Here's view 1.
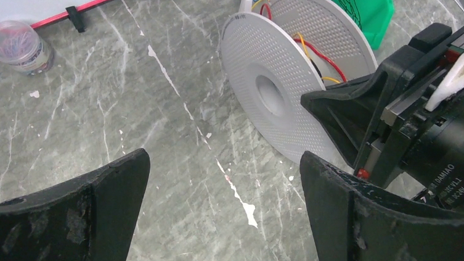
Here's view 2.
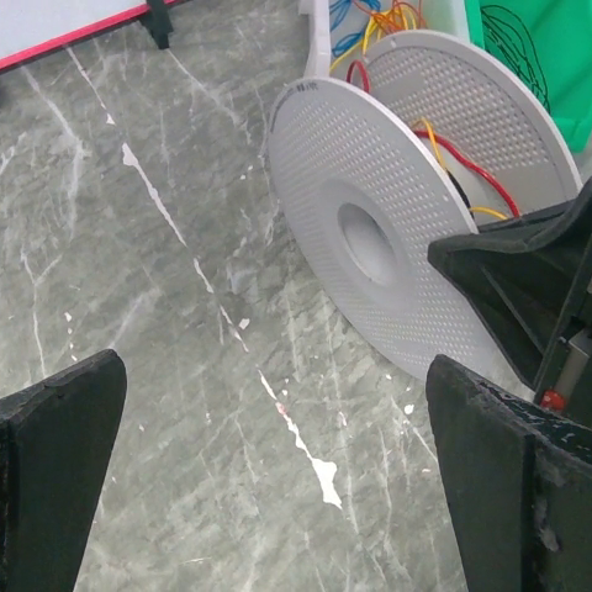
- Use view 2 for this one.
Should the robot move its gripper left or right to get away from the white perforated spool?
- left
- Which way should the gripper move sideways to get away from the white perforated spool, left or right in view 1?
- left
